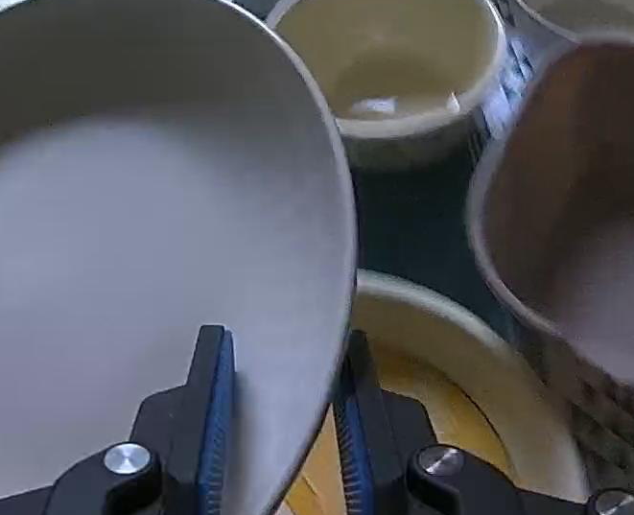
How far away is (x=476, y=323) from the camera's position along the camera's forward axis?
0.703 feet

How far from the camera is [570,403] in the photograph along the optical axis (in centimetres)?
23.0

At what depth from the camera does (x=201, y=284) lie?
136 millimetres

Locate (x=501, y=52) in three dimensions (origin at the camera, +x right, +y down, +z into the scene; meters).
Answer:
(0.083, -0.089, 0.242)

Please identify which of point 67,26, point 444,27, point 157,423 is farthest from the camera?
point 444,27

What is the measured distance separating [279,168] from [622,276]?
19.3 centimetres

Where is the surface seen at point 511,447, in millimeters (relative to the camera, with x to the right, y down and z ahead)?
(75, 74, 210)

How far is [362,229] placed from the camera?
284mm

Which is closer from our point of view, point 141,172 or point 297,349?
point 297,349

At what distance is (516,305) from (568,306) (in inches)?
2.91

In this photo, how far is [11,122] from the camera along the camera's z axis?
6.48 inches

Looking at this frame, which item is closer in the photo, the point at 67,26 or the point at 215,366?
the point at 215,366

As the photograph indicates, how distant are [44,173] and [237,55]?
7.0cm

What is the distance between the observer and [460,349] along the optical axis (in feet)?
0.723

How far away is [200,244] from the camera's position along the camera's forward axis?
0.139m

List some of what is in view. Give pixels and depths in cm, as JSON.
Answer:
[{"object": "cream bowl", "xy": [387, 62], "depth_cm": 30.5}]

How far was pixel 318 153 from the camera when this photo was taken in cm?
12.0

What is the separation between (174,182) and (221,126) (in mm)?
19
